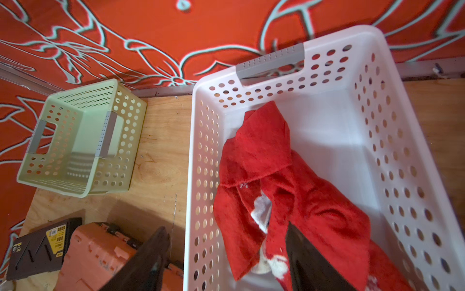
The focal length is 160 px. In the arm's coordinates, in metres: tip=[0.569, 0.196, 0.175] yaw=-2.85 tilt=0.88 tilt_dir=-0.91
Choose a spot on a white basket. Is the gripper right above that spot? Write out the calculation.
White basket: pixel (327, 110)
Spot straight below the gripper: (264, 220)
Offset right in the image: about 0.088 m
Offset up in the image: about 0.131 m
Image right, in the arm's axes = (cos(yaw), sin(yaw)) = (cos(-2.85), sin(-2.85)) = (-0.958, -0.287)
Image up, in the arm's axes = (-sin(yaw), cos(yaw)) = (0.287, -0.958)
Move = offset right * image right + offset up * image up = 0.088 * (-0.958, -0.287) + 0.131 * (0.287, -0.958) = (-0.047, -0.151) m
Target = tip + move = (0.569, 0.196) + (-0.047, -0.151) = (0.522, 0.045) m
Length of the move = sqrt((-0.047)^2 + (-0.151)^2) = 0.158 m
Lined up (within 0.02 m)? 0.158 >= 0.02, so no
